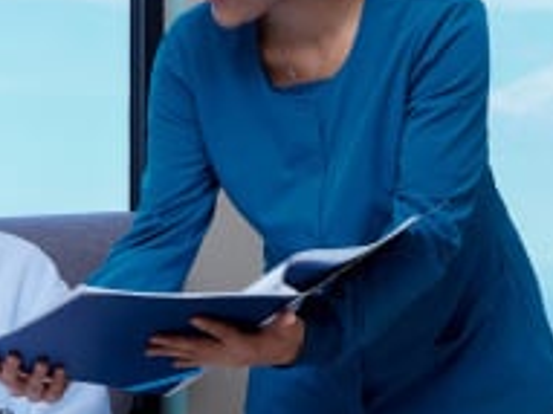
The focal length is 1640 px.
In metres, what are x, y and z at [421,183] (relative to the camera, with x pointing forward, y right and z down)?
(1.66, 0.14, -0.02)

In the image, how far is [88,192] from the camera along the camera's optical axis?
2674mm

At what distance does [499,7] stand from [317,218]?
4.56ft

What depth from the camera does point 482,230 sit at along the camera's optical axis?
70.4 inches

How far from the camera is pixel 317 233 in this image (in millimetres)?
1739

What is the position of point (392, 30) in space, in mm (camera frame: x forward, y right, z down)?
(1721, 115, -180)

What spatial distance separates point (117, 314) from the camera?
4.87 ft

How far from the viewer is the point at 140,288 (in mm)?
1851

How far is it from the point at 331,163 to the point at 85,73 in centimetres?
100

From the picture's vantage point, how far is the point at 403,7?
5.68 ft

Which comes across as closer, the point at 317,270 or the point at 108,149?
the point at 317,270

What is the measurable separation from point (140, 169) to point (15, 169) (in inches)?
8.5

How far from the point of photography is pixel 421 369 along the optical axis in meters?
1.78

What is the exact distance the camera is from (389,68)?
1.70 meters

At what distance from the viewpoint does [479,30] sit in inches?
68.0

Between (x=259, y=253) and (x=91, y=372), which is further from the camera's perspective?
(x=259, y=253)

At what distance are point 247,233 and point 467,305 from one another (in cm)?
84

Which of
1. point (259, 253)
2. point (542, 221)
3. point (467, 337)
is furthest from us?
point (542, 221)

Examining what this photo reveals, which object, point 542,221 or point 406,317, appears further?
point 542,221

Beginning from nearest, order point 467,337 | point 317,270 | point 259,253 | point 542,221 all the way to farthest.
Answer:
point 317,270
point 467,337
point 259,253
point 542,221

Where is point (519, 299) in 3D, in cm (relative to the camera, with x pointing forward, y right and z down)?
(185, 26, 10)

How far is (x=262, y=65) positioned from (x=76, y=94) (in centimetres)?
90

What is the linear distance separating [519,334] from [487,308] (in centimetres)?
5
